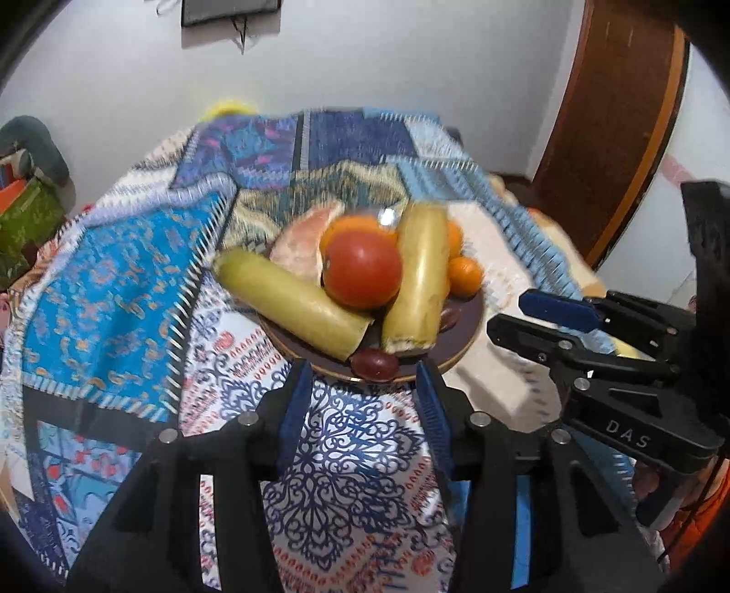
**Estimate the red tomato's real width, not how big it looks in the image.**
roughly 4.6cm

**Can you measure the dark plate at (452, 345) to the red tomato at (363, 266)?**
I get 8.9cm.

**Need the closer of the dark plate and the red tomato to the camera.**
The red tomato is nearer.

